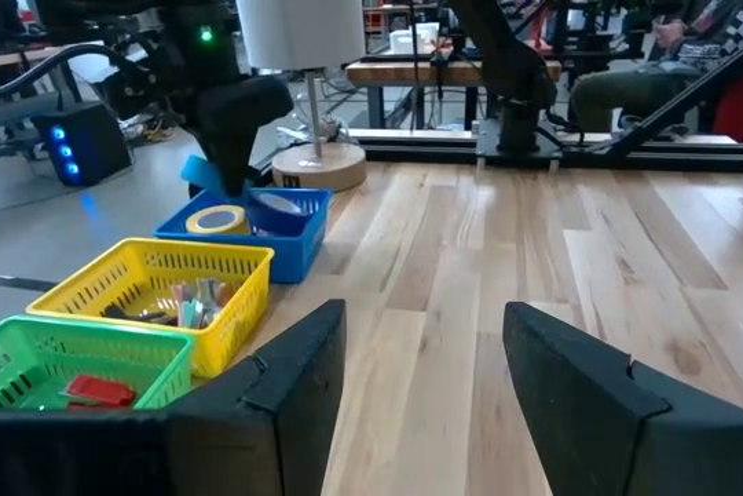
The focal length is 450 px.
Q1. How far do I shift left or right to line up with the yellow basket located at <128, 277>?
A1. 250 mm to the left

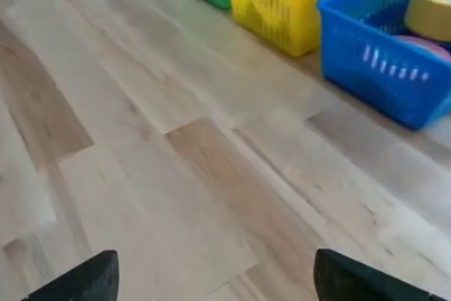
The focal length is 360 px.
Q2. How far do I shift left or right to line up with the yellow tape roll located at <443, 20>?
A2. 174 mm to the right

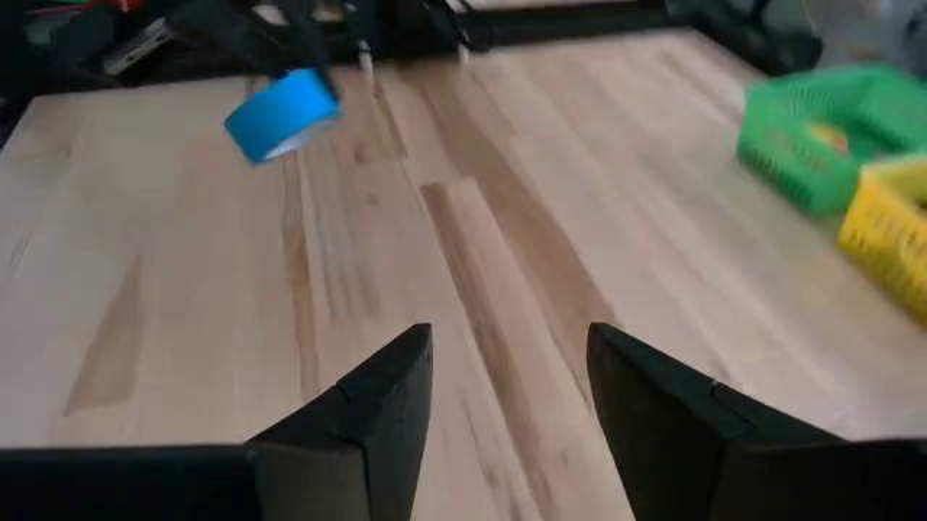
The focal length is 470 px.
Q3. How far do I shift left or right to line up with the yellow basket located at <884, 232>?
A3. 253 mm to the right

